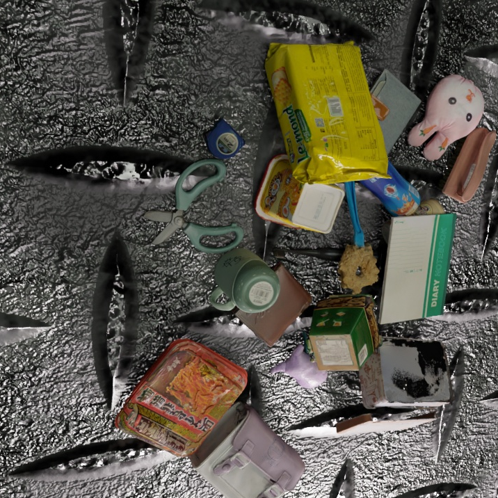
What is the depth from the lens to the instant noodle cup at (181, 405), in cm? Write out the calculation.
Edges: (216, 352), (150, 444)
Physical size across the line of sight: about 19.2 cm
Size in pixels = sqrt((216 - 150)^2 + (444 - 352)^2) = 113 px
Focal length: about 640 px
Distance from the camera = focal length * physical size / size in pixels = 640 * 19.2 / 113 = 108.7 cm
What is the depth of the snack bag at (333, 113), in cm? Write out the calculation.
Edges: (307, 44), (342, 183)
Physical size across the line of sight: about 22.2 cm
Size in pixels = sqrt((342 - 307)^2 + (183 - 44)^2) = 143 px
Distance from the camera = focal length * physical size / size in pixels = 640 * 22.2 / 143 = 99.4 cm
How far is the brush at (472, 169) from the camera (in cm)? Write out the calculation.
Edges: (487, 128), (455, 200)
Physical size across the line of sight: about 14.9 cm
Size in pixels = sqrt((487 - 455)^2 + (200 - 128)^2) = 79 px
Distance from the camera = focal length * physical size / size in pixels = 640 * 14.9 / 79 = 120.7 cm
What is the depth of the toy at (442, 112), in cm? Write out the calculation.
Edges: (470, 80), (425, 158)
Physical size across the line of sight: about 16.6 cm
Size in pixels = sqrt((470 - 425)^2 + (158 - 80)^2) = 90 px
Distance from the camera = focal length * physical size / size in pixels = 640 * 16.6 / 90 = 118.0 cm
